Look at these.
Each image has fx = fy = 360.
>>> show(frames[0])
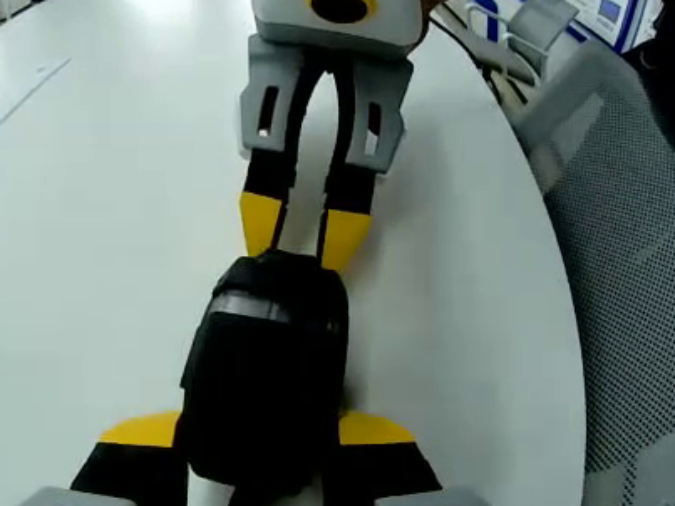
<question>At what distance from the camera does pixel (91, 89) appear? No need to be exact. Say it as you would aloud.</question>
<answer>twenty-nine centimetres</answer>
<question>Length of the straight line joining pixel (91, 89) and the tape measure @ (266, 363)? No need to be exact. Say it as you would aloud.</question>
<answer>thirty-nine centimetres</answer>
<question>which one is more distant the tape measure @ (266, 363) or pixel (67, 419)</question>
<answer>pixel (67, 419)</answer>
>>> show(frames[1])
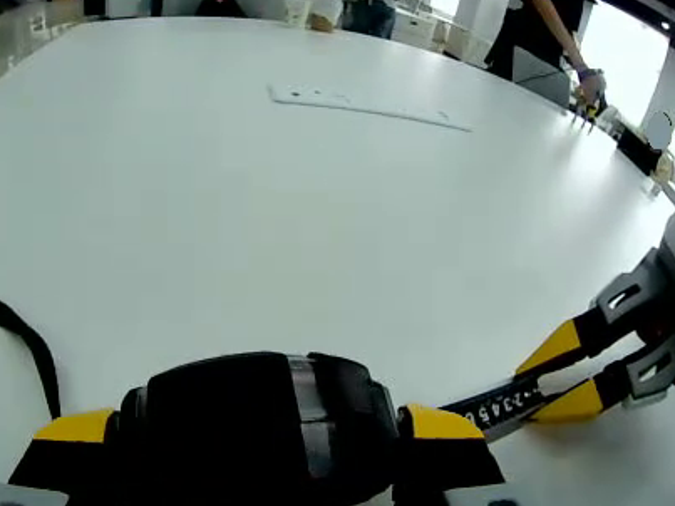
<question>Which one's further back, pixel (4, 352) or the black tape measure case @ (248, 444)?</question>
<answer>pixel (4, 352)</answer>
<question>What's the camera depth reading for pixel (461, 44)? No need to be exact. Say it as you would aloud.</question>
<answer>four hundred sixty-nine centimetres</answer>
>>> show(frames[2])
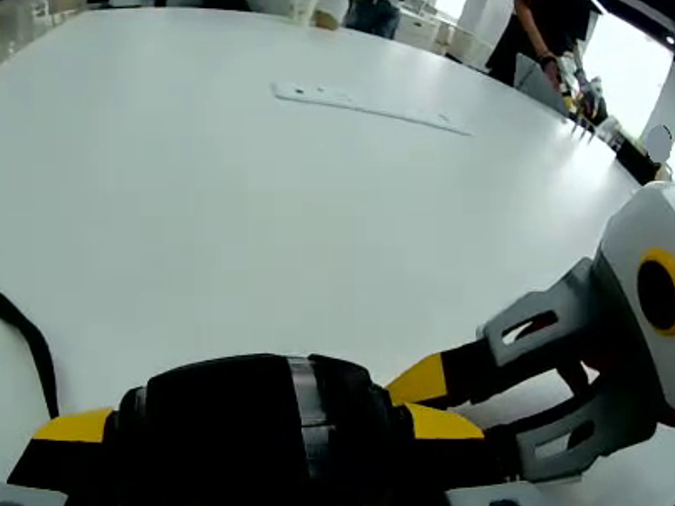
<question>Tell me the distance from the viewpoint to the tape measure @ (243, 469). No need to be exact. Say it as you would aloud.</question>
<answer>six centimetres</answer>
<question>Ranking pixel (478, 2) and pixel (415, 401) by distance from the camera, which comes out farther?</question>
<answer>pixel (478, 2)</answer>
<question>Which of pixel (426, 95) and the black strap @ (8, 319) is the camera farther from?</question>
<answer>pixel (426, 95)</answer>
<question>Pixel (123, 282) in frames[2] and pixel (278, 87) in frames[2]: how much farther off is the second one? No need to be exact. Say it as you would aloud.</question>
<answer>twenty-four centimetres</answer>
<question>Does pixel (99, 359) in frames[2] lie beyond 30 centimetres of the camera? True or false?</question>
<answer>false</answer>
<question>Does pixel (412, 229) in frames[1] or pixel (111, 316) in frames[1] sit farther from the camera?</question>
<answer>pixel (412, 229) in frames[1]</answer>
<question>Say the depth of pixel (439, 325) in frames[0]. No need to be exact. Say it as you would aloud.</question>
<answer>twenty centimetres</answer>
